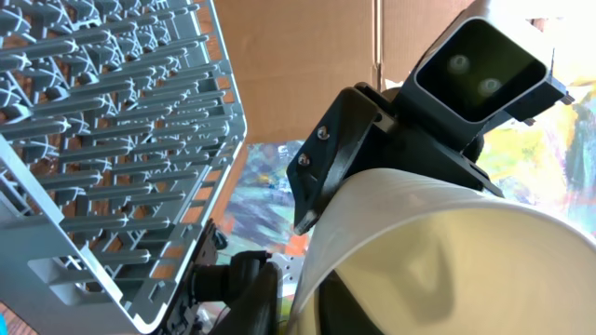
**Does the camera see the spot at pixel (289, 225) from a shorter distance than the spot at pixel (219, 83)? (yes/no)**
no

**Is the spot at pixel (507, 17) at a shallower depth than the spot at pixel (399, 118)? (yes/no)**
yes

**In this image, which is closer: the spot at pixel (279, 266) or the spot at pixel (323, 86)?**
spot at pixel (279, 266)

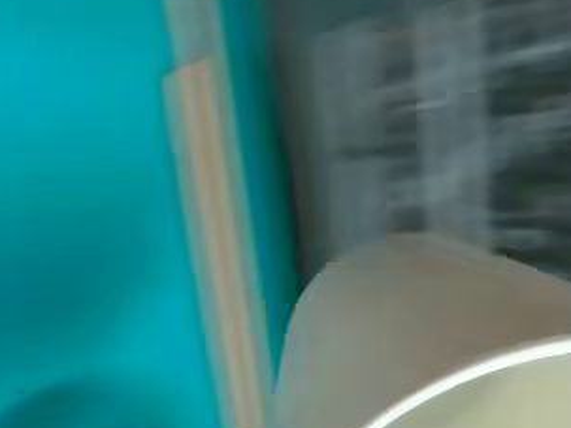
**Is the spot at pixel (36, 59) at a shallower depth than the spot at pixel (127, 404)? (yes/no)**
yes

**In this image, which is closer: the spot at pixel (445, 151) or the spot at pixel (249, 117)?**
spot at pixel (445, 151)

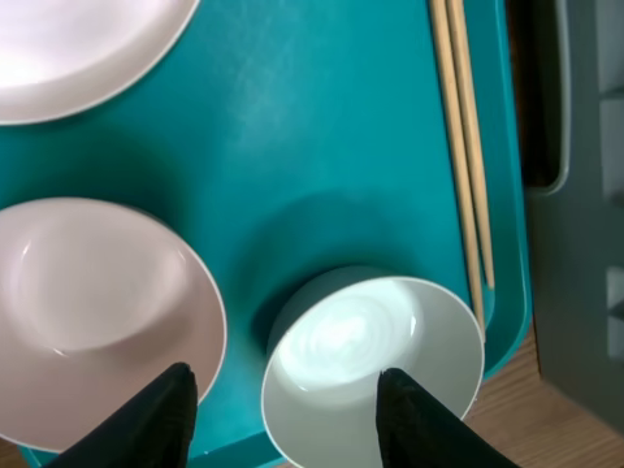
**Is the spot at pixel (467, 35) at a shallower depth than the spot at pixel (346, 354)? (yes/no)**
yes

**In this image, which is closer: the spot at pixel (167, 416) or the spot at pixel (307, 186)?**
spot at pixel (167, 416)

